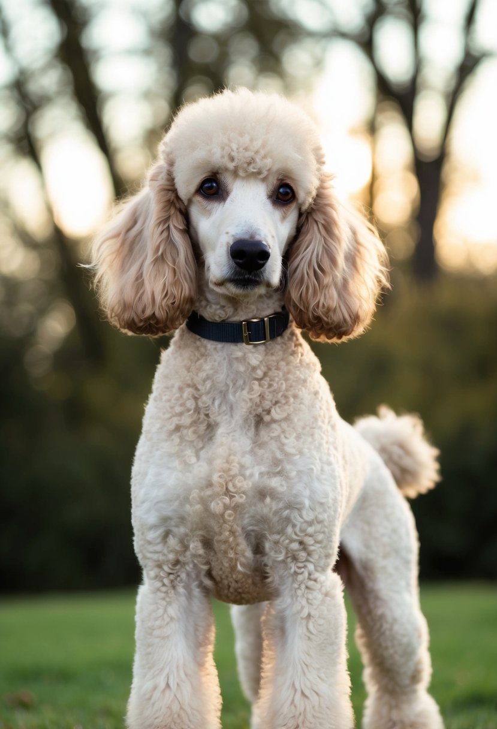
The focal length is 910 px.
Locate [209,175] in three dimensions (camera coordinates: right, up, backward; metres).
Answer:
(-0.12, 0.57, -2.77)

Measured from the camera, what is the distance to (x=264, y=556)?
271cm

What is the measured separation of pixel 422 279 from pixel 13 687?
10748 mm

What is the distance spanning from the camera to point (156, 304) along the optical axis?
2.79 meters

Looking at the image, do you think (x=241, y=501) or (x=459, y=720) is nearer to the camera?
(x=241, y=501)

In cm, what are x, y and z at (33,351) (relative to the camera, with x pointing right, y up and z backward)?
(-308, 19, -1313)

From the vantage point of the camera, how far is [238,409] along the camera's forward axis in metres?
2.75

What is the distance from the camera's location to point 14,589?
12188 mm

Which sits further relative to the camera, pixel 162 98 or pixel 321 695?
pixel 162 98

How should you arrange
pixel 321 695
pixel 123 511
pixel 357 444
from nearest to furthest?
1. pixel 321 695
2. pixel 357 444
3. pixel 123 511

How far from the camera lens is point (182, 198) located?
2.86m

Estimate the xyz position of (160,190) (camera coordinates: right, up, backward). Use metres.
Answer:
(-0.28, 0.55, -2.90)

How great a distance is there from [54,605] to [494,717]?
6.47 m

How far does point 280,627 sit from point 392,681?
3.01 feet

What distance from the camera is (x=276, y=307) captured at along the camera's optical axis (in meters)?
2.93

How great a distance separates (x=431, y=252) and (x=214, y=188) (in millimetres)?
12190

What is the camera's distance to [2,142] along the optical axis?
45.7 feet

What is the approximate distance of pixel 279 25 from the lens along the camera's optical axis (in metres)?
14.0

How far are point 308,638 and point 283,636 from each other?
0.36 ft

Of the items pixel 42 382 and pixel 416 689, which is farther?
pixel 42 382

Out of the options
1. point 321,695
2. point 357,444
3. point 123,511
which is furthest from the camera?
point 123,511

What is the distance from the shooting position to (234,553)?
2670 millimetres

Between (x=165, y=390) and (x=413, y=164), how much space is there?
42.2ft
